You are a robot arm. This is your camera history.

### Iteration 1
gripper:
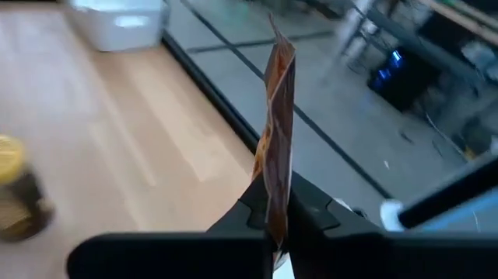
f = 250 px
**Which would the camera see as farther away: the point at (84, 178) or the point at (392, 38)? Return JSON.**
{"value": "point at (392, 38)"}

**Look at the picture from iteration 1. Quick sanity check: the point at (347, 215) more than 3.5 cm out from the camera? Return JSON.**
{"value": true}

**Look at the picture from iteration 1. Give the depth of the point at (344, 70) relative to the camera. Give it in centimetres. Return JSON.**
{"value_cm": 274}


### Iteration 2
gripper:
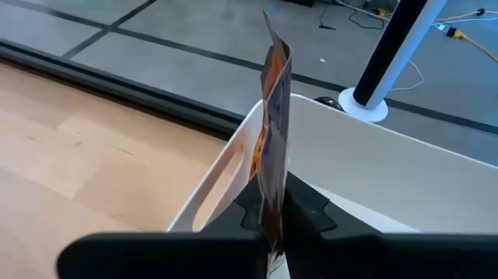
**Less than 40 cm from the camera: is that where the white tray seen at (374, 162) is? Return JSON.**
{"value": true}

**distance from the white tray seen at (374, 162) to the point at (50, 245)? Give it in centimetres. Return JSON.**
{"value_cm": 23}

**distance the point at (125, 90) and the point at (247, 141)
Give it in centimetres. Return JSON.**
{"value_cm": 17}

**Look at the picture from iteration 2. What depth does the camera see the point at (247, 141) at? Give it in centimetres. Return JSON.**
{"value_cm": 15}

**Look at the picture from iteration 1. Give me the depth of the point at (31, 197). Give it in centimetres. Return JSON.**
{"value_cm": 22}


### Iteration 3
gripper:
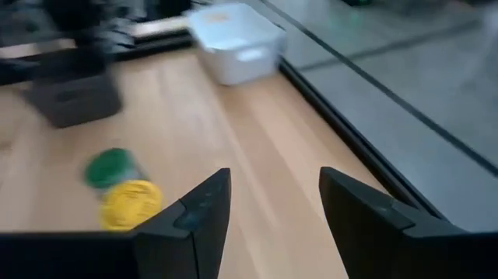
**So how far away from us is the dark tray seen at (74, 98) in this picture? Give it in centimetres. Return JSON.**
{"value_cm": 38}

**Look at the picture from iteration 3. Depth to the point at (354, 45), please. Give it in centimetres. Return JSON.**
{"value_cm": 238}

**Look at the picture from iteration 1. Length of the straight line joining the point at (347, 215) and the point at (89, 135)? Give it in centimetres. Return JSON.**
{"value_cm": 36}

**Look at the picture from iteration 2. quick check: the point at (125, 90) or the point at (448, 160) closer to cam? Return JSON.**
{"value": "point at (448, 160)"}

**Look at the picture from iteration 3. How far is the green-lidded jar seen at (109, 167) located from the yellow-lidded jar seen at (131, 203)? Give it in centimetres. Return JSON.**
{"value_cm": 5}

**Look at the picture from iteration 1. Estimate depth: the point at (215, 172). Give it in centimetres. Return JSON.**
{"value_cm": 36}

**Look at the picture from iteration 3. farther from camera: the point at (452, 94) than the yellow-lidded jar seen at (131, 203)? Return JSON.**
{"value": true}

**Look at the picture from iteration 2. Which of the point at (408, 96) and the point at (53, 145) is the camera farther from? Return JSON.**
{"value": "point at (408, 96)"}

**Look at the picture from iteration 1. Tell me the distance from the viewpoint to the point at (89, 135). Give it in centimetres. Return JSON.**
{"value_cm": 34}

